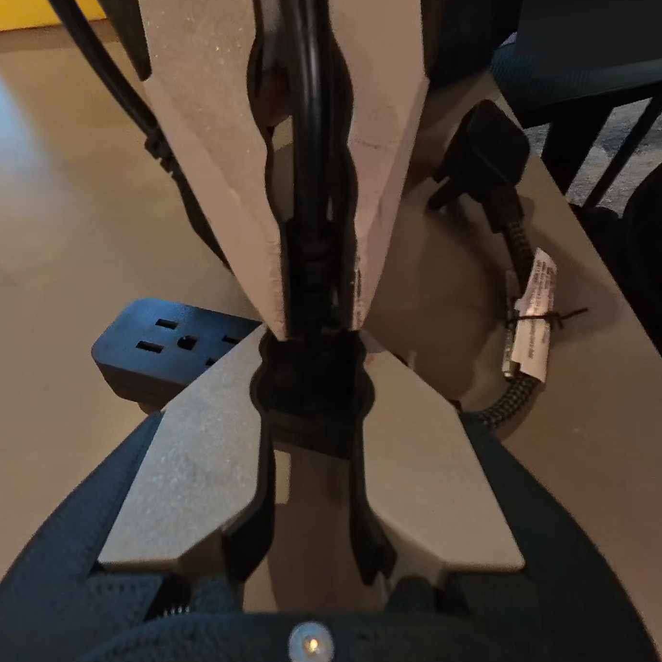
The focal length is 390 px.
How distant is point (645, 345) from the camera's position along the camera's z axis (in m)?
0.17

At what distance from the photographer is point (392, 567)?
2.62 inches

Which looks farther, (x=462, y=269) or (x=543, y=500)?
(x=462, y=269)

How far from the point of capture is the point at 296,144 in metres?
0.09

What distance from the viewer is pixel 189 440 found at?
0.273 ft

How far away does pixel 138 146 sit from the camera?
0.825ft

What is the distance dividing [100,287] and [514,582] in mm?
213

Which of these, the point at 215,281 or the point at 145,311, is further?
the point at 215,281

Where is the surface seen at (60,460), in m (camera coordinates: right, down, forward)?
(-0.115, 0.055, 0.155)

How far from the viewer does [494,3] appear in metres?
0.25

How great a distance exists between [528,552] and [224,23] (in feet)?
0.40

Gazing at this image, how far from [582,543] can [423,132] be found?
0.24 m

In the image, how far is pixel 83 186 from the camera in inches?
9.31

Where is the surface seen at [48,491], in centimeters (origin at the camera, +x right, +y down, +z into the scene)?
(-11.7, 6.7, 14.9)

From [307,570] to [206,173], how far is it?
131mm

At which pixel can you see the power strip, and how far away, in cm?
[173,346], 14.7 cm

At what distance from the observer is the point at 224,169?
0.09 metres
